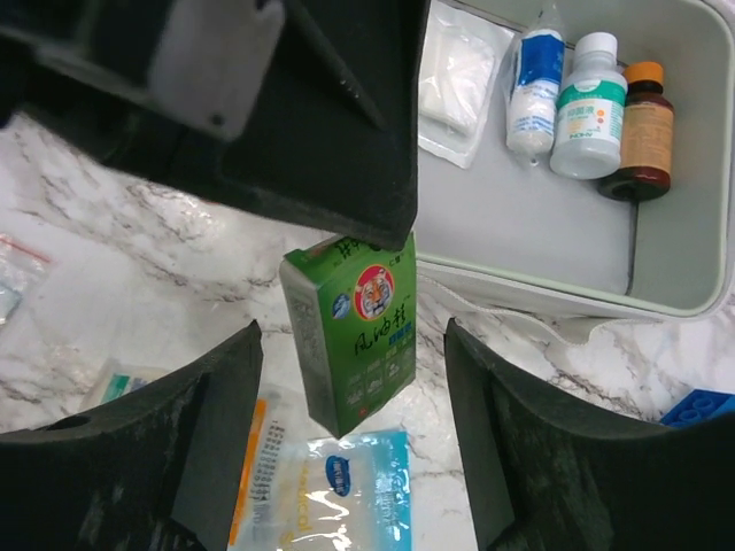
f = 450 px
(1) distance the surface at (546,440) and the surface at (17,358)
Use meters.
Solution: 0.290 m
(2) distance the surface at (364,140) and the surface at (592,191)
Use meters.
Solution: 0.316 m
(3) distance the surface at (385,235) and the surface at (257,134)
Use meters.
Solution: 0.046 m
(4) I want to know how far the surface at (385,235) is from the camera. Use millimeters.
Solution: 105 mm
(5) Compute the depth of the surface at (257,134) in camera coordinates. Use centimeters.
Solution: 6.6 cm
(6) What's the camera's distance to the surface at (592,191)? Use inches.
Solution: 13.7 in
